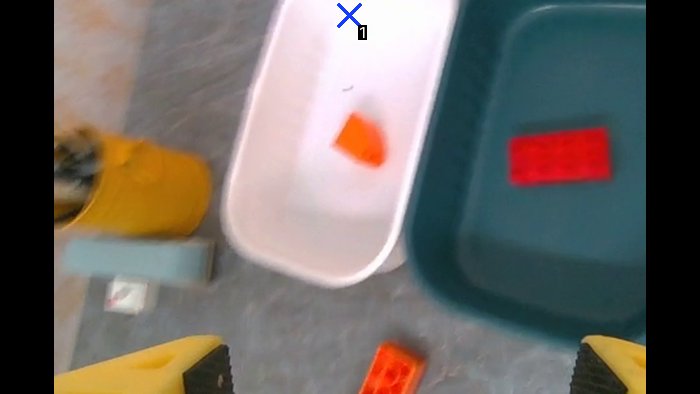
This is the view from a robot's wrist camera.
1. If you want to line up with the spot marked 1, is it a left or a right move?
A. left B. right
A
